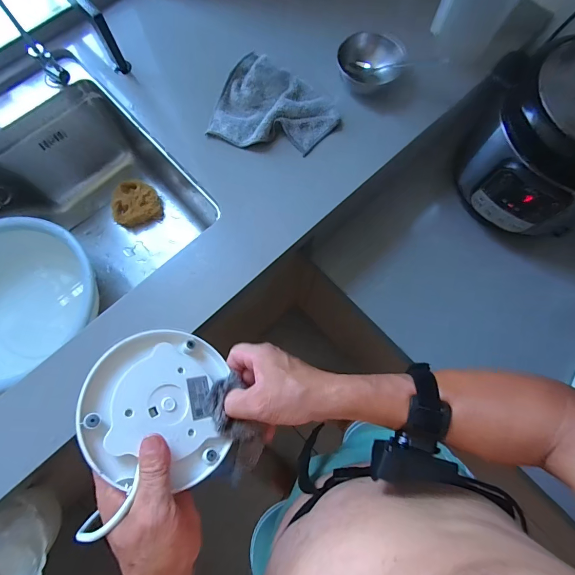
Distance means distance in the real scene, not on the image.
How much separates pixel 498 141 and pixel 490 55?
0.680 ft

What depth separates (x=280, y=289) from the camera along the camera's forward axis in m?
1.238

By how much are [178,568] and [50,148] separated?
74.3 cm

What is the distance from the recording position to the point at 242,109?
58.3 cm

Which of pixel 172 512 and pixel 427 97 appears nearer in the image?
pixel 172 512

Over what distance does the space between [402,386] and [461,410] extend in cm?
5.4

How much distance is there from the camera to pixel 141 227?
2.489 feet

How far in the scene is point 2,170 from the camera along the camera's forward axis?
0.655m

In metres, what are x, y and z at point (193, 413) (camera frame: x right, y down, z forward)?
(-0.093, 0.124, 0.332)

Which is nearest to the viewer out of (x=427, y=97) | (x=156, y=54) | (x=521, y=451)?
(x=521, y=451)

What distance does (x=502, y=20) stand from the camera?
0.577m

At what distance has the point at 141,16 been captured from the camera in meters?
0.706

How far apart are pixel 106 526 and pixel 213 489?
0.790 meters

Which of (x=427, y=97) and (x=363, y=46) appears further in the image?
(x=427, y=97)

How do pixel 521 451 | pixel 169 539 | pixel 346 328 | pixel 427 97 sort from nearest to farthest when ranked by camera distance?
1. pixel 169 539
2. pixel 521 451
3. pixel 427 97
4. pixel 346 328

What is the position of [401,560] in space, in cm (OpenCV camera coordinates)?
(8.3, 19.9, 24.6)

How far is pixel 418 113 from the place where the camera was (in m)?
0.696

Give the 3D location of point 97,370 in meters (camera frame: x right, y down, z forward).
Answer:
(-0.170, 0.075, 0.303)

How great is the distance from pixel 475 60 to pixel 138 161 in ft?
2.403

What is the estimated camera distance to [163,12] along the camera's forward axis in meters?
0.720

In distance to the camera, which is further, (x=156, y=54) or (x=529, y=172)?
(x=156, y=54)

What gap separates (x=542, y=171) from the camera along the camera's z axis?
1.681 feet

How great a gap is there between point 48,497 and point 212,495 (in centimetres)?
47.0
